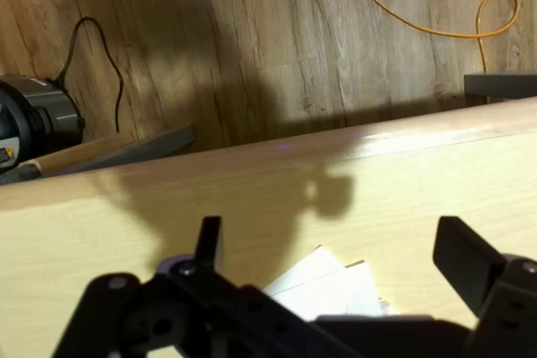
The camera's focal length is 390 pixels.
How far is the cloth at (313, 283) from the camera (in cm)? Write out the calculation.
Actual size ≈ 11.0 cm
Opposite edges: (265, 287), (372, 279)
Size in pixels = √((372 - 265)² + (287 - 279)²) = 107 px
Distance from the camera = focal length × actual size / size in pixels = 390 × 11.0 / 107 = 40.1 cm
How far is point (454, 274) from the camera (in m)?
0.146
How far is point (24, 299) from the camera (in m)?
0.460
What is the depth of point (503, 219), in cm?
36.1
